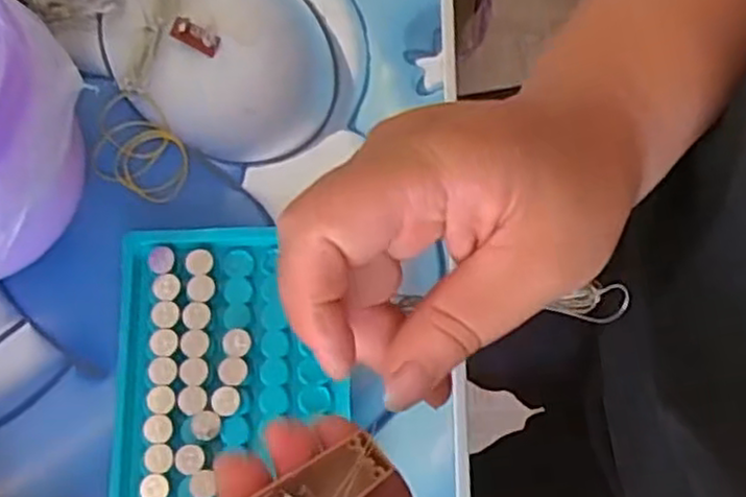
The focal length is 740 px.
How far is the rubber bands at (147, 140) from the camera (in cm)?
32.6
